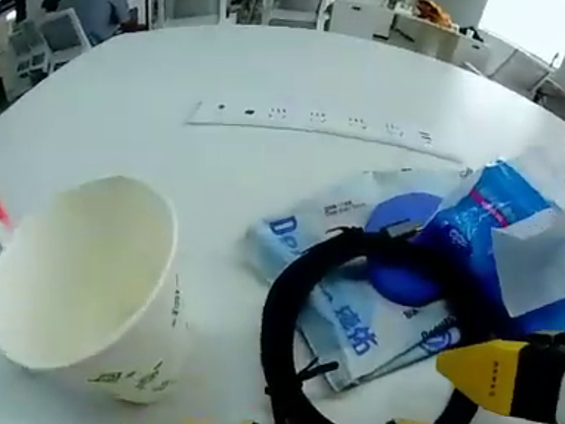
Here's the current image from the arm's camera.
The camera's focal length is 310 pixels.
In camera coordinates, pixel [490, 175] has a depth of 0.165 m.
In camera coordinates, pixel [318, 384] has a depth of 0.134 m.
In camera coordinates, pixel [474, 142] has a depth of 0.361 m.
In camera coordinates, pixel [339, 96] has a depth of 0.391 m.
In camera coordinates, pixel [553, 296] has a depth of 0.120 m.
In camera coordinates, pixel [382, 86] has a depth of 0.451 m.
